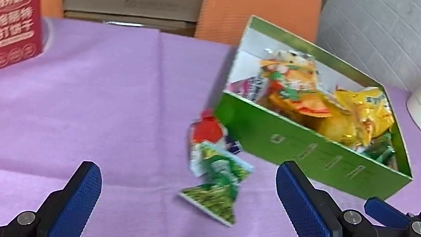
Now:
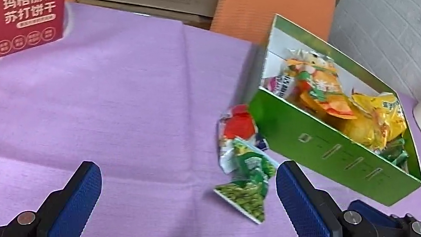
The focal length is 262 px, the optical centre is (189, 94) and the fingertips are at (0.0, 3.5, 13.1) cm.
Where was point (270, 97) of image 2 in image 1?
[236, 99]
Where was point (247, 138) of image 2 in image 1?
[215, 141]
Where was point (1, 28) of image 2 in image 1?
out of view
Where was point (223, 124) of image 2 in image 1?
[193, 129]
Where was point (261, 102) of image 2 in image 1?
[232, 105]
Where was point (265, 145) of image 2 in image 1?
[238, 148]
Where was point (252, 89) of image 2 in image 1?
[220, 93]
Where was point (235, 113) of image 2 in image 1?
[204, 117]
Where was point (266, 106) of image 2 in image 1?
[237, 108]
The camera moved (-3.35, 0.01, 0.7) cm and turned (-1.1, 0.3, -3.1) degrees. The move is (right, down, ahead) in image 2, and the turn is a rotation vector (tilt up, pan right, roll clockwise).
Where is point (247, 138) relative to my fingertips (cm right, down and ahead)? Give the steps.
In image 1: (215, 141)
Lens distortion: small
With the camera's turn undone = (215, 141) rotated by (1.1, -0.3, 3.1) degrees = (211, 137)
Shift in x = 211 - 247 = -36 px
Pixels from centre = 211 - 189 = 22 px
Depth = (focal length * move right - pixels from centre * move ahead) / shift = (262 * (-3.35) - 22 * 0.7) / (-36) = (-877.7 - 15.4) / (-36) = -893.1 / (-36) = 24.8 cm
Right of the camera: about 5.6 cm
Down from the camera: about 4.3 cm
From the fingertips = (right, down, depth) - fingertips = (5.6, 4.3, 24.8) - (0.0, 3.5, 13.1) = (5.6, 0.8, 11.7) cm
Is that point where the fingertips would close? no
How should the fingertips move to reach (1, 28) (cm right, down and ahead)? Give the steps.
In image 1: out of view, so can't triangulate
Depth by eye: about 22.4 cm
Right of the camera: about -20.4 cm
Down from the camera: about -7.2 cm
From the fingertips = (right, down, depth) - fingertips = (-20.4, -7.2, 22.4) - (0.0, 3.5, 13.1) = (-20.4, -10.7, 9.3) cm
Is that point where the fingertips would close? no
